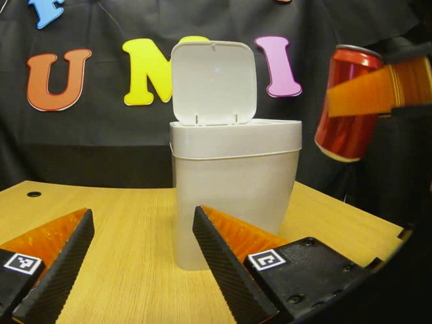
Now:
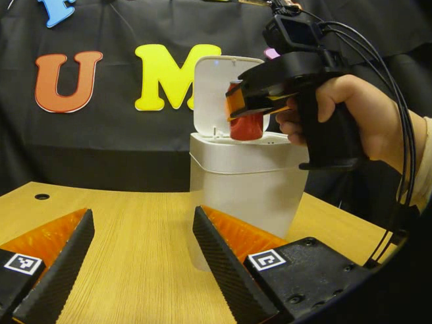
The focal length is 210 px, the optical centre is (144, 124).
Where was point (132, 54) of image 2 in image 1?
[119, 50]
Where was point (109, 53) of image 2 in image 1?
[98, 50]
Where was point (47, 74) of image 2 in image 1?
[38, 74]
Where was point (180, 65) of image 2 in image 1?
[167, 58]
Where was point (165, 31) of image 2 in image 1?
[152, 26]
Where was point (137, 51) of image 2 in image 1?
[125, 46]
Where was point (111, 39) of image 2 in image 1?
[99, 36]
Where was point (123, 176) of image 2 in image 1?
[115, 172]
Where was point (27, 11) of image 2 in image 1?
[19, 14]
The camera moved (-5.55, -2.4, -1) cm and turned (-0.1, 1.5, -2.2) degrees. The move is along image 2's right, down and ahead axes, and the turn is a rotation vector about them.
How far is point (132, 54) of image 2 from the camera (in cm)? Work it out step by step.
Same point in image 1: (119, 50)
Lens distortion: too large to triangulate
Estimated depth ≈ 79.0 cm
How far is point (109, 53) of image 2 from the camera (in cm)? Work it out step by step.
Same point in image 1: (98, 50)
Lens distortion: too large to triangulate
Estimated depth ≈ 79.1 cm
